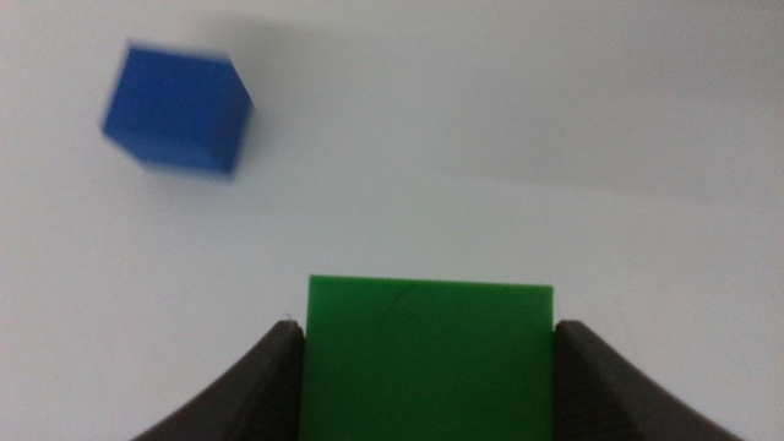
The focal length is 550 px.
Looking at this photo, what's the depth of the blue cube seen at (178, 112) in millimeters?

259 mm

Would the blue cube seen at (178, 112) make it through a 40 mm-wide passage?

no

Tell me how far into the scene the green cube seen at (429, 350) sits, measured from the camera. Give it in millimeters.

104 mm

